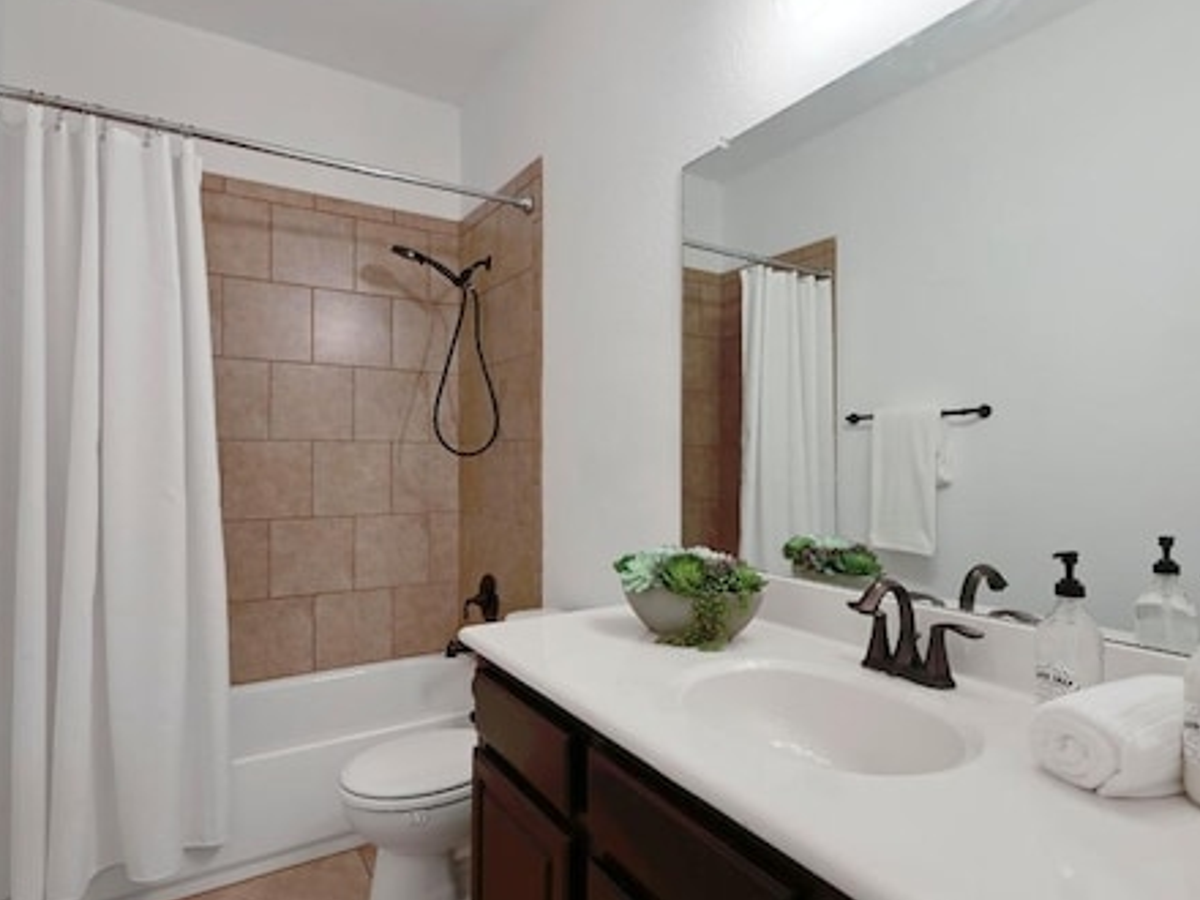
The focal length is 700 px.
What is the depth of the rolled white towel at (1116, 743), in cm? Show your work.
Opposite edges: (1029, 735), (1181, 735)
Real span ≈ 15.1 cm
Apparent span = 1181 - 1029 = 152 px
Distance = focal length · real span / apparent span = 700 · 15.1 / 152 = 69.5 cm
